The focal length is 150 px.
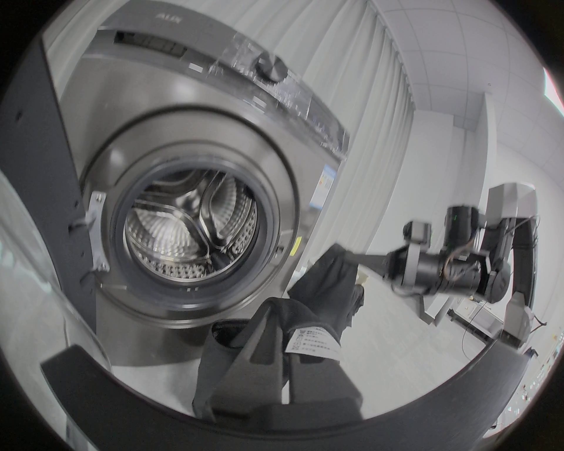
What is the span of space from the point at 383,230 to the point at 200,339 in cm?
252.8

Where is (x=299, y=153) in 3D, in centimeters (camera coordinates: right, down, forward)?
(3.7, -15.5, 31.0)

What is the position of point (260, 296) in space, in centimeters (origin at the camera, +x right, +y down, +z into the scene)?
(-6.6, 21.9, 43.4)

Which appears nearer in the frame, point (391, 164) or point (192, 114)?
point (192, 114)

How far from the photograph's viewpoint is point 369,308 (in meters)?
1.12

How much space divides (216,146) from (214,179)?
1.026 ft

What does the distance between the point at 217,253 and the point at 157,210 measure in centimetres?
28.1

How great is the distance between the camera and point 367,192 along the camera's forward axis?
1496mm

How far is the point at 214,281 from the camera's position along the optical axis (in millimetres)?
383

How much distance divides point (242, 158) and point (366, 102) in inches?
54.03

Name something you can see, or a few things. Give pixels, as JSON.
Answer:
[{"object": "white label", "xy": [314, 342]}]

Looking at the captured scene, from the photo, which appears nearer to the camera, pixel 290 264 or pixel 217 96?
pixel 217 96

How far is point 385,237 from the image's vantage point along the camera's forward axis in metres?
2.07

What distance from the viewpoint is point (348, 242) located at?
1.68m

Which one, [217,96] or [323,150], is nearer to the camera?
[217,96]

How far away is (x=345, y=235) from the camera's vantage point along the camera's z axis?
1564 mm

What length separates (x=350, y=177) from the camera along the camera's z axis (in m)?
1.20

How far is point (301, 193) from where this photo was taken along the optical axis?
367mm
